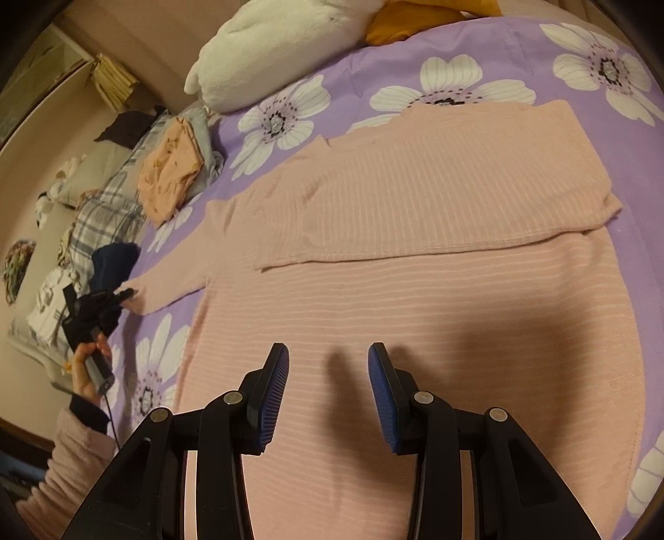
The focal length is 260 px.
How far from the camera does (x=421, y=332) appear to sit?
13.4 centimetres

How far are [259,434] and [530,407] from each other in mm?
121

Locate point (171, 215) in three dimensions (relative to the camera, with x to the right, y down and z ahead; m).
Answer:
(-0.392, -0.171, 0.523)

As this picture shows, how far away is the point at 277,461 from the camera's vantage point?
140 mm

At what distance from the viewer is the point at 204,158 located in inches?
17.94

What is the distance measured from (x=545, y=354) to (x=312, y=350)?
0.142 metres

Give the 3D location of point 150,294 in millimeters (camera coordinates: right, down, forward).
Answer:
(-344, 17, 399)

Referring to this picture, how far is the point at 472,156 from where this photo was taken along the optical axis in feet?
0.536

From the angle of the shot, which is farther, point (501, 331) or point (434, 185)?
point (434, 185)

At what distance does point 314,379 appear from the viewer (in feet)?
0.512

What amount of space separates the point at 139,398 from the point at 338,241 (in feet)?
1.209

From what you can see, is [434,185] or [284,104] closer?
[434,185]

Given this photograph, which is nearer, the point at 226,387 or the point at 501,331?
the point at 501,331

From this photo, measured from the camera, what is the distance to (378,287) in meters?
0.161

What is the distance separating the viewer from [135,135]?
88.3 cm

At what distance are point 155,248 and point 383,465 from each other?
2.088 ft

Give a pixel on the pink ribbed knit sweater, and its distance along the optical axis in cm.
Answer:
[415,291], 14.6 cm

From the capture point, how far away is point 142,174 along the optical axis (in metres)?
0.492
